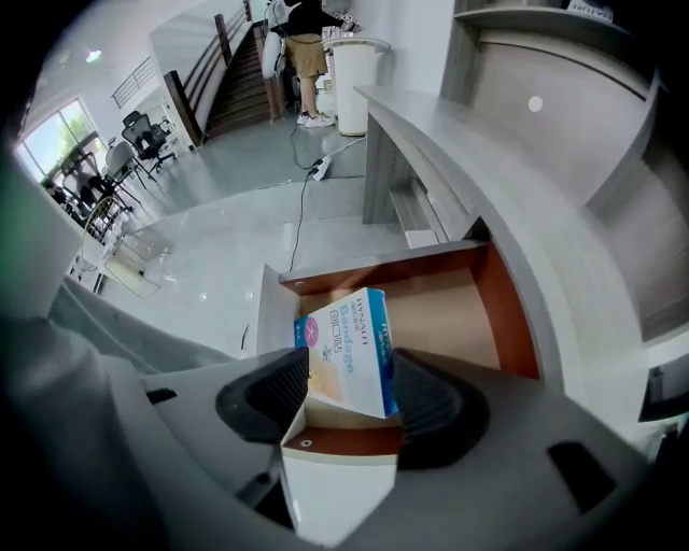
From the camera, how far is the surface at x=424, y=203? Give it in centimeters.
around 69.2cm
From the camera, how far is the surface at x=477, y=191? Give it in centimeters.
around 8.1cm
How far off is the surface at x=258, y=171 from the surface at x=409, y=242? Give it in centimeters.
around 106.6cm
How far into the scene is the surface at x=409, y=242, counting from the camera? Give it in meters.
around 0.608m
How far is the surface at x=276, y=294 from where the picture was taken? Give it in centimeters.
around 17.3cm
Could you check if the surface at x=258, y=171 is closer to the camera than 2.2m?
yes
